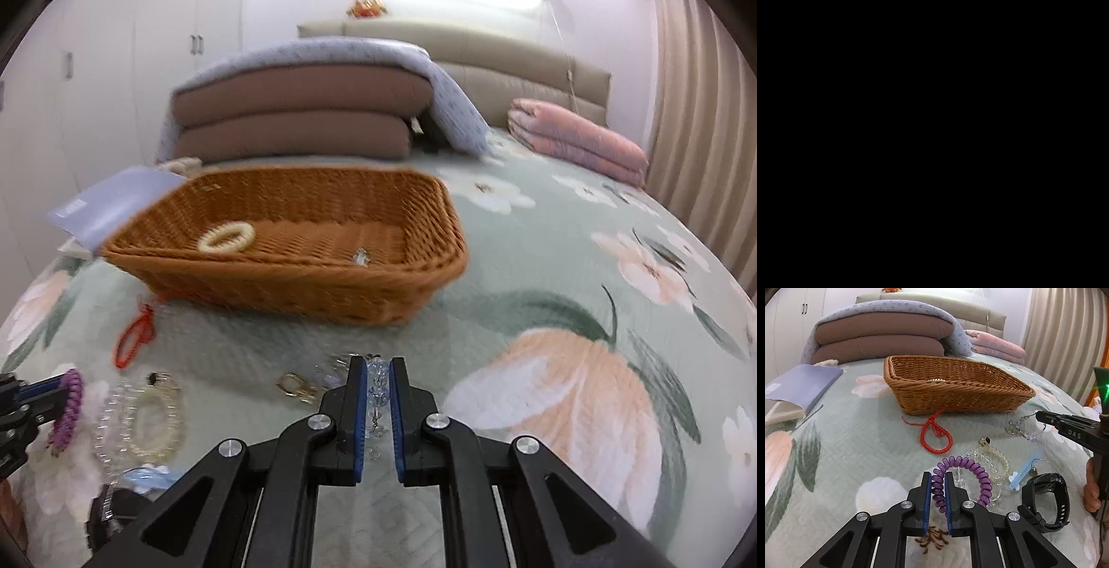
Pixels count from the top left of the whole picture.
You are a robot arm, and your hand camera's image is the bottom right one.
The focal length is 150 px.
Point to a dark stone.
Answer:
(984,441)

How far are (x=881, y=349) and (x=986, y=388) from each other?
0.526 metres

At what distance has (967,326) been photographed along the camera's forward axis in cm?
145.3

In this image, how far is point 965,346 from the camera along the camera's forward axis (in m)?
0.682

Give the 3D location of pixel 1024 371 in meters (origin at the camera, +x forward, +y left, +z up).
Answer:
(0.954, -0.689, 0.468)

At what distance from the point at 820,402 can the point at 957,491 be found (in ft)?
1.037

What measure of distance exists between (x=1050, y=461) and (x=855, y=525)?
0.266m

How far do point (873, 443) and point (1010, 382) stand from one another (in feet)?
1.061

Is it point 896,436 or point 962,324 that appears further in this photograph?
point 962,324

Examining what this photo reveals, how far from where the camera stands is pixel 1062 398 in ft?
2.023

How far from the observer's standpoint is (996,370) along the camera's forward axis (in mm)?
354

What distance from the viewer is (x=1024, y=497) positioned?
120 millimetres

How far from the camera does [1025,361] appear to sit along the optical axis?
1.794 meters

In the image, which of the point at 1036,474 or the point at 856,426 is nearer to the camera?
the point at 1036,474

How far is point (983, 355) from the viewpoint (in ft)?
3.575

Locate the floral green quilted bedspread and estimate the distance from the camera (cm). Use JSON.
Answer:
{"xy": [848, 442], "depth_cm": 16.5}

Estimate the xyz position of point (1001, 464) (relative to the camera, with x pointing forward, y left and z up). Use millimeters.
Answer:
(170, -82, -45)

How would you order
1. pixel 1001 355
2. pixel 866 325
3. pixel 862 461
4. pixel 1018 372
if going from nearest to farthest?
pixel 862 461, pixel 866 325, pixel 1018 372, pixel 1001 355

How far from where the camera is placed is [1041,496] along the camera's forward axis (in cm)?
13.2
